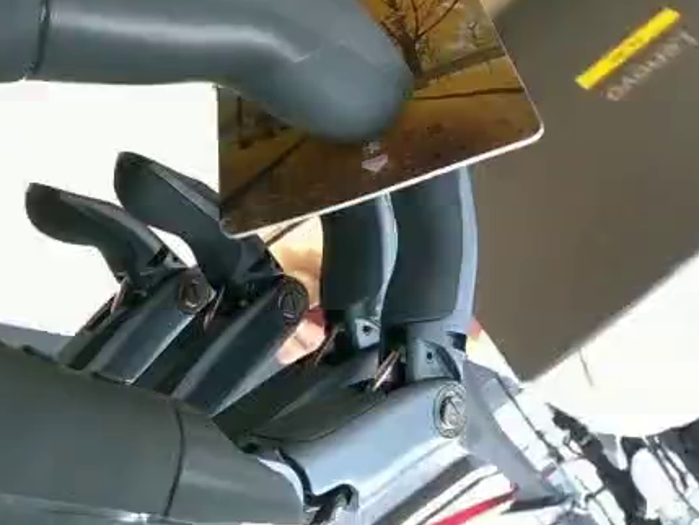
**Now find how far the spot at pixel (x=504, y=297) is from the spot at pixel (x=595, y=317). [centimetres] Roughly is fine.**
6 cm

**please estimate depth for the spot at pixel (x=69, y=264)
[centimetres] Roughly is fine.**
49 cm

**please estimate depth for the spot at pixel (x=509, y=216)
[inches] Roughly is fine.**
17 in

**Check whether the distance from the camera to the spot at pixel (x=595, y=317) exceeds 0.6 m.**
nope

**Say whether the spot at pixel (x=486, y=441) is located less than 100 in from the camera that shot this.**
nope

